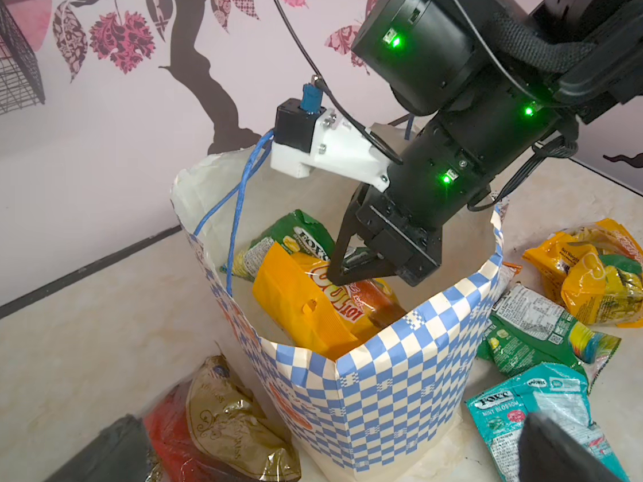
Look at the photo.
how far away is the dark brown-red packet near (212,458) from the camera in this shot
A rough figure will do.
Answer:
0.40 m
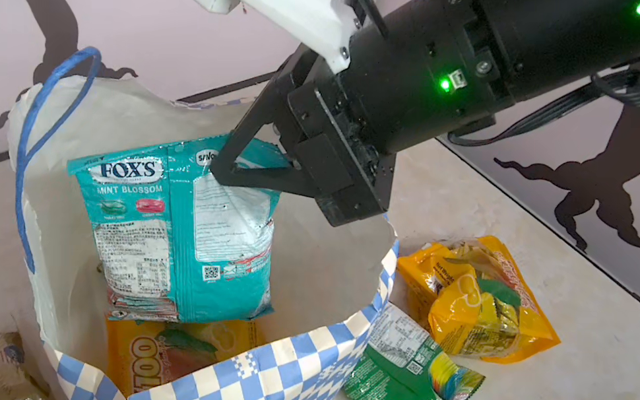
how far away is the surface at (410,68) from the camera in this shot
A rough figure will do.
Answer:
0.20 m
